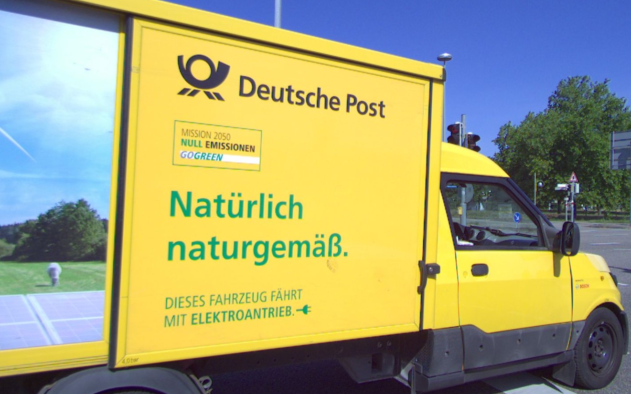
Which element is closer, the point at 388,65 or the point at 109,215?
the point at 109,215

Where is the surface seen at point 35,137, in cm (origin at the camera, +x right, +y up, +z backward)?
(-108, 22, -186)

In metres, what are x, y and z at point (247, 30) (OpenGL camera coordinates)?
(-0.31, 0.74, -2.16)

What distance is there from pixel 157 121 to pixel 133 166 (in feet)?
0.69

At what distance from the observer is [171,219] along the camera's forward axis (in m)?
2.07

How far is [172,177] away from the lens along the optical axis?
206 cm

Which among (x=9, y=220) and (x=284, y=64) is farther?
(x=284, y=64)

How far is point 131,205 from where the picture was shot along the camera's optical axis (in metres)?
2.01

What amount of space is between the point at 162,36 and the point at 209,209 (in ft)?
2.44

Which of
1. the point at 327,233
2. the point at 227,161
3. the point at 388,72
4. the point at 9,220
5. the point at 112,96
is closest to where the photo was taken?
the point at 9,220

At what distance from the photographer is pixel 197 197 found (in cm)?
213

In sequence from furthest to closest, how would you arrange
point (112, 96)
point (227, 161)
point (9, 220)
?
1. point (227, 161)
2. point (112, 96)
3. point (9, 220)

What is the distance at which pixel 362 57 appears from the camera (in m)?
2.44

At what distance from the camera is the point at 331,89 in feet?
7.86

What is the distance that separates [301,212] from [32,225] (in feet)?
3.68

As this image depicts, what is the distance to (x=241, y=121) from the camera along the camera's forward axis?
221cm

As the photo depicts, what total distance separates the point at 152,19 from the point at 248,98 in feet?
1.66

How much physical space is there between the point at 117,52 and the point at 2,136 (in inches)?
20.8

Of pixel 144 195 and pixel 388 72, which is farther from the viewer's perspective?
pixel 388 72

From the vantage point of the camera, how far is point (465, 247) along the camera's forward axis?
3173 millimetres

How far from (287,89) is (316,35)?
281 millimetres

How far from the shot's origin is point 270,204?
228 cm

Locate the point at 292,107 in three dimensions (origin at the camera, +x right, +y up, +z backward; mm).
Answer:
(-114, 424, -2317)
